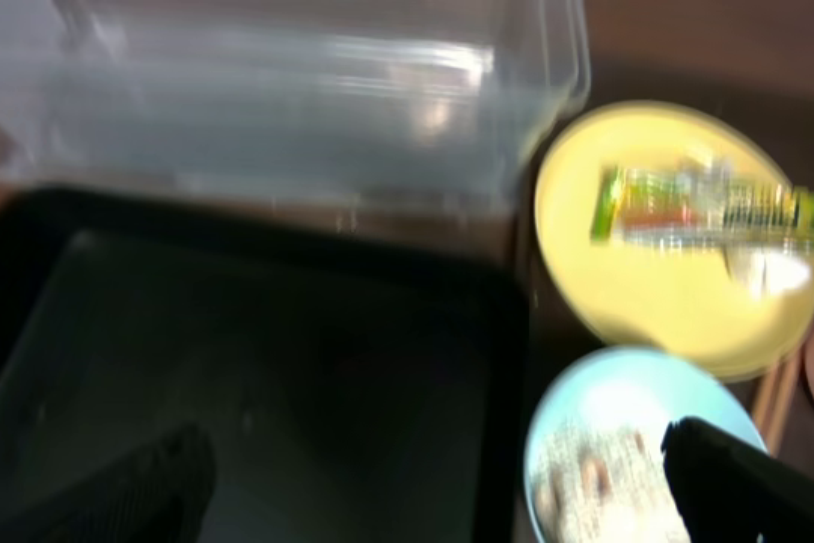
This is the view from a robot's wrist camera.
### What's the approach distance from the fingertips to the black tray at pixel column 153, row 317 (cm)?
15.5 cm or so.

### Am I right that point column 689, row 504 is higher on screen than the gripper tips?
No.

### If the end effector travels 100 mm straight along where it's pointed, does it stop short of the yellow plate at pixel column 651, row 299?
yes

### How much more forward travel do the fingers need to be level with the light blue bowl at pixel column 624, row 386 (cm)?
About 14.6 cm along the axis.

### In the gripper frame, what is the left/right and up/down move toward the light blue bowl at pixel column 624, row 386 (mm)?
Move the gripper 106 mm to the right and 105 mm down.

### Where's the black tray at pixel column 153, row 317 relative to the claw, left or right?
Left!

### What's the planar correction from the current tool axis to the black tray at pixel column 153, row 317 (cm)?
Aligning the claw with the black tray at pixel column 153, row 317 in gripper coordinates takes 15.3 cm to the left and 6.6 cm down.

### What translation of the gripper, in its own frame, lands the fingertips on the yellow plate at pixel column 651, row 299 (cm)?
In gripper coordinates, the offset from the fingertips to the yellow plate at pixel column 651, row 299 is 13.3 cm to the right, 7.5 cm down and 19.3 cm forward.

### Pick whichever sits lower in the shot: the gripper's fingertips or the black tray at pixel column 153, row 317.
The gripper's fingertips are lower in the shot.

